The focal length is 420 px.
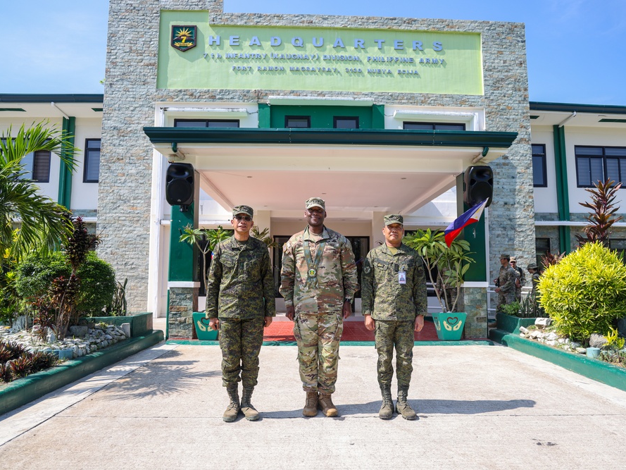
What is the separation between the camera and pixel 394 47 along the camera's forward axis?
12.3 m

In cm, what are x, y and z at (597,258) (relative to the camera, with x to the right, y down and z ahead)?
(418, 34, 604)

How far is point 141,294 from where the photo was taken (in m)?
11.8

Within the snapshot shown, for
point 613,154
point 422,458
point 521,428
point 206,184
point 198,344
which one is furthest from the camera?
point 613,154

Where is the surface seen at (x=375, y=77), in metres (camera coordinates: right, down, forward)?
(1.83, -4.56, 12.15)

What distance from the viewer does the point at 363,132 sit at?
7365 millimetres

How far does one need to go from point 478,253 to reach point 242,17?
952cm

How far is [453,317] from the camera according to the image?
769cm

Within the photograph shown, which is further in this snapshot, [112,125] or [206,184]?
[112,125]

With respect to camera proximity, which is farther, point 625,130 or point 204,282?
point 625,130

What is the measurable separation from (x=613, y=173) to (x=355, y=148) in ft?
37.5

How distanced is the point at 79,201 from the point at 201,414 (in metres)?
11.9

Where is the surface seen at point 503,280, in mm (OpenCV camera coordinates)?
(4196, 1011, 9123)

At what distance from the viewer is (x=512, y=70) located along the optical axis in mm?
12263

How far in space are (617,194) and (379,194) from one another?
9144 millimetres

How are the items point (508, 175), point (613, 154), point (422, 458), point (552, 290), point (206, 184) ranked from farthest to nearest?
1. point (613, 154)
2. point (508, 175)
3. point (206, 184)
4. point (552, 290)
5. point (422, 458)

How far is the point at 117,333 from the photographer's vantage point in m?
6.71

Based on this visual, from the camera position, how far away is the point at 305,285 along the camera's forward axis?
12.5 ft

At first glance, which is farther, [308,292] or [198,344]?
[198,344]

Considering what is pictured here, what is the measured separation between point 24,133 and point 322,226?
12.5 feet

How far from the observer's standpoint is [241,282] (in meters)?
3.80

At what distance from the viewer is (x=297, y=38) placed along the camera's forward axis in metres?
12.3

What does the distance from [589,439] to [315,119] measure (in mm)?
10180
